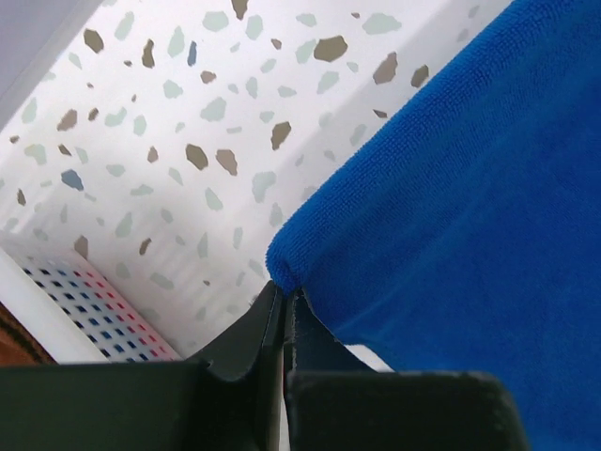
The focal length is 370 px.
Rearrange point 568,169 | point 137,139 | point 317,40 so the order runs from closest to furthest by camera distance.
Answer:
point 568,169 < point 317,40 < point 137,139

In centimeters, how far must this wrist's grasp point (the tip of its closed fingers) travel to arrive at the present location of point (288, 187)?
10.4

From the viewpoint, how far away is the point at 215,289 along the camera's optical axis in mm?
252

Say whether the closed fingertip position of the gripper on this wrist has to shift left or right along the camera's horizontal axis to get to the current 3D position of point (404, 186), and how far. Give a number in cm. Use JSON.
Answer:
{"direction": "right", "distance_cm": 4.8}

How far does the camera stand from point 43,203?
0.914 ft

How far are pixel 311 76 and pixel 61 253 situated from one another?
20.7 cm

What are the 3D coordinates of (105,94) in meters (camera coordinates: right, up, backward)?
(-0.147, 0.098, -0.264)

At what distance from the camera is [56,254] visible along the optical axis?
0.241 metres

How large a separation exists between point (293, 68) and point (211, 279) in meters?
0.151

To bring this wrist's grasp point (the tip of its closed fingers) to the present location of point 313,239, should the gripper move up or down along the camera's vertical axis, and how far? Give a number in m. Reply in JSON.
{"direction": "up", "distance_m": 0.021}

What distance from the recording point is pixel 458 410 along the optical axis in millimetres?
31

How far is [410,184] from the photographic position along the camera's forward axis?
15.1cm

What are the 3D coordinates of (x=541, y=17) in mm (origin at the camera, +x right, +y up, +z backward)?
(90, 81, -138)

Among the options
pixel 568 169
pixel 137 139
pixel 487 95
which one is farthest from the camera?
pixel 137 139

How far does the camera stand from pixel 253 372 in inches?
2.53

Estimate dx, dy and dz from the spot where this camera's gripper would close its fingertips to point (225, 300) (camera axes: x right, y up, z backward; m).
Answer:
(-0.047, -0.025, -0.102)

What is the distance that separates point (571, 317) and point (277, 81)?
0.230m

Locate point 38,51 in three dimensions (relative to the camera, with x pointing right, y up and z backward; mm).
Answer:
(-206, 136, -278)

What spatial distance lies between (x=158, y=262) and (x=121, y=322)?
5.0cm

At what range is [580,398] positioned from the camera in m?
0.211

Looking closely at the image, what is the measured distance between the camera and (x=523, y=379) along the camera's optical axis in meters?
0.216

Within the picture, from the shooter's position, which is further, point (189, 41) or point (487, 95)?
point (189, 41)

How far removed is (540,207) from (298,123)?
0.154 m

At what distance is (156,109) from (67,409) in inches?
10.26

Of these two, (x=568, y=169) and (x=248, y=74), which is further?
(x=248, y=74)

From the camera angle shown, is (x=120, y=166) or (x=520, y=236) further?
(x=120, y=166)

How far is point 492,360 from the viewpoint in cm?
21.7
